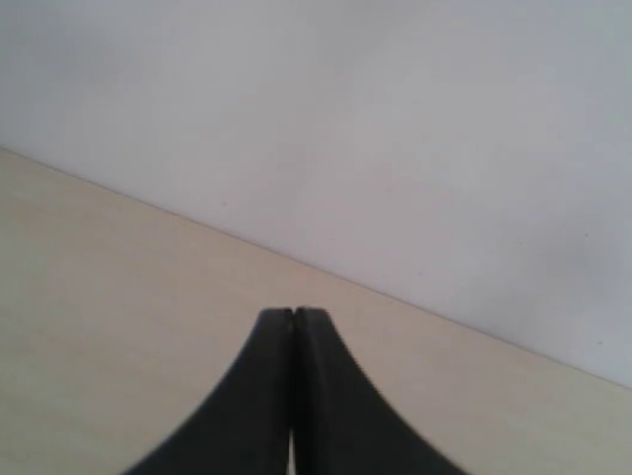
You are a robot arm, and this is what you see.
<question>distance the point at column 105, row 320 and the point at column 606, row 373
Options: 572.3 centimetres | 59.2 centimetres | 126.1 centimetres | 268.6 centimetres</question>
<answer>59.2 centimetres</answer>
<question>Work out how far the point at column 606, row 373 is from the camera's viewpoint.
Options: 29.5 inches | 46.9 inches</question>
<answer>29.5 inches</answer>
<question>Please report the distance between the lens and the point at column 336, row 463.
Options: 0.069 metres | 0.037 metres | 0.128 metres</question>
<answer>0.069 metres</answer>
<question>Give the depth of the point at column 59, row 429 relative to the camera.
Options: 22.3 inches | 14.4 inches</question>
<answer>14.4 inches</answer>
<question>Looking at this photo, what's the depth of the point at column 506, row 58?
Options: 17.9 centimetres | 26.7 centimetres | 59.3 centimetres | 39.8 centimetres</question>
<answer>59.3 centimetres</answer>
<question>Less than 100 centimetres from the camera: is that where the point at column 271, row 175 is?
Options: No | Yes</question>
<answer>Yes</answer>
